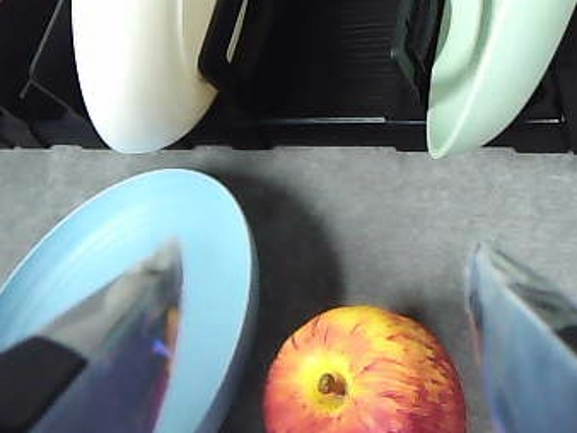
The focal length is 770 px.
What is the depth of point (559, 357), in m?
0.095
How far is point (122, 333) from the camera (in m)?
0.098
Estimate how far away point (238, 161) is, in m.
0.431
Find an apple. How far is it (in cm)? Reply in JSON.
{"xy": [361, 387], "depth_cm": 26.8}
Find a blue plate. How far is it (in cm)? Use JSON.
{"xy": [156, 208], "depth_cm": 41.6}
